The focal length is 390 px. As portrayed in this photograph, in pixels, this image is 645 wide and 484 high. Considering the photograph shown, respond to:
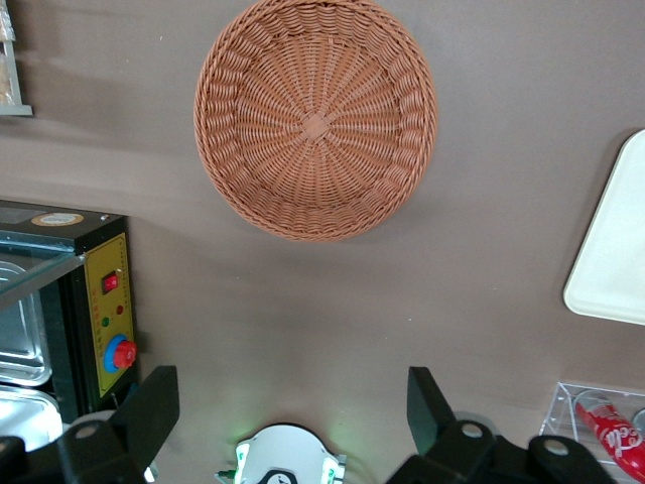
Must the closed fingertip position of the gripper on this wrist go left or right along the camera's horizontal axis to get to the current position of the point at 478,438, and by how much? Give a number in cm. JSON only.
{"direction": "right", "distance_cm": 5.2}

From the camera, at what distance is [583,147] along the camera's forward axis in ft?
1.638

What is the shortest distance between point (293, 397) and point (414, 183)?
42.7 cm

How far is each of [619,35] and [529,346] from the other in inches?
16.83

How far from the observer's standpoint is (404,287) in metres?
0.589

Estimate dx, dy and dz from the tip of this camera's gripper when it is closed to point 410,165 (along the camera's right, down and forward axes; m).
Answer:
(0.119, -0.154, 0.325)

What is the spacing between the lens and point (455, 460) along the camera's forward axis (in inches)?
3.63

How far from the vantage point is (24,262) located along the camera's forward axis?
1.537 ft

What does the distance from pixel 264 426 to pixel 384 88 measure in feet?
1.963

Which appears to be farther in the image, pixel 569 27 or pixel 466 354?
pixel 466 354

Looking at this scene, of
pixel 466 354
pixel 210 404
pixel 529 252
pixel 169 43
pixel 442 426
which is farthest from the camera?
pixel 210 404

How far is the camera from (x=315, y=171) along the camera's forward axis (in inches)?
20.82

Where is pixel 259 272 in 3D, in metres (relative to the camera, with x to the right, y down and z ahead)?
(-0.101, 0.039, 0.602)

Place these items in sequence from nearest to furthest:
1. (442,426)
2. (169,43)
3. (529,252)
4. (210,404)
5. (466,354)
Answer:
(442,426)
(169,43)
(529,252)
(466,354)
(210,404)

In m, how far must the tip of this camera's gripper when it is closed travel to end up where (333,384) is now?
0.530

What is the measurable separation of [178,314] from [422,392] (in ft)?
1.926

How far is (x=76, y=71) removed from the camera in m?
0.524

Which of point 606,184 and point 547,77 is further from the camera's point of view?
point 606,184

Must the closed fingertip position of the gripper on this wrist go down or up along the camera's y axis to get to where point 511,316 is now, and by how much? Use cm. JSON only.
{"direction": "down", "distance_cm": 5.2}

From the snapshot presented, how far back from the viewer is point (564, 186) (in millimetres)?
517

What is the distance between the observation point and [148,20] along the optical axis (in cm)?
49.5

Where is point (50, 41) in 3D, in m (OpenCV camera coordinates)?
(-0.362, -0.271, 0.515)

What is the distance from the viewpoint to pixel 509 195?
528 mm

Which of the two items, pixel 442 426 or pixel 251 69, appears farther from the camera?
pixel 251 69

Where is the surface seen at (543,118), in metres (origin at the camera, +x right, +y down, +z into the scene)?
(0.276, -0.163, 0.491)

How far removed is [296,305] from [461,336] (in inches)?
10.28

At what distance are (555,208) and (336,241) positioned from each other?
0.304 meters
